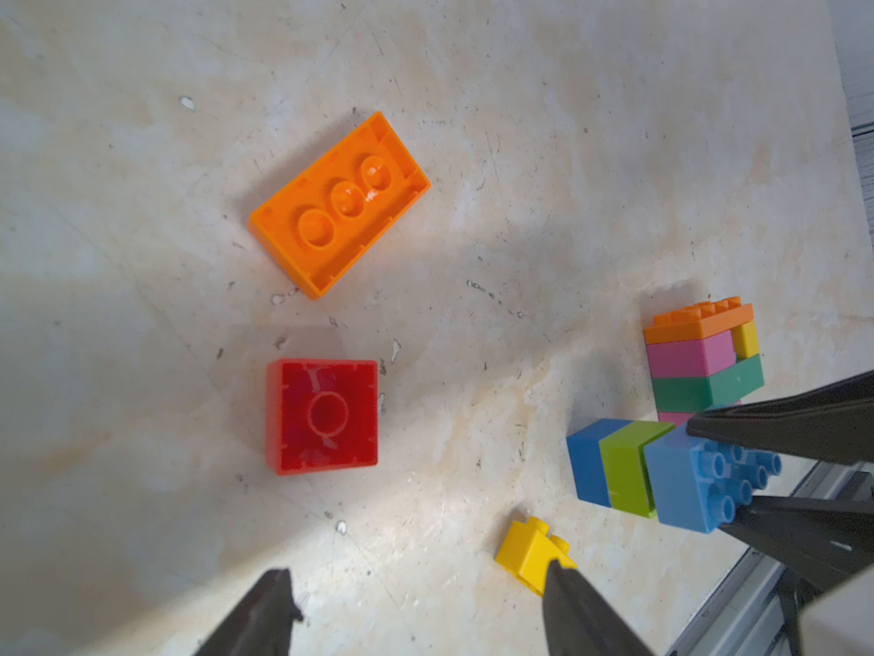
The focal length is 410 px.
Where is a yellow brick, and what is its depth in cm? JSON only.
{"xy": [528, 551], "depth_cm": 17.1}
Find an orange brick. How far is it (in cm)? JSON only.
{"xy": [319, 224], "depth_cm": 14.0}
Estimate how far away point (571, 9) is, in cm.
22.7
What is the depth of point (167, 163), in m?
0.127
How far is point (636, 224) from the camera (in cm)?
24.5
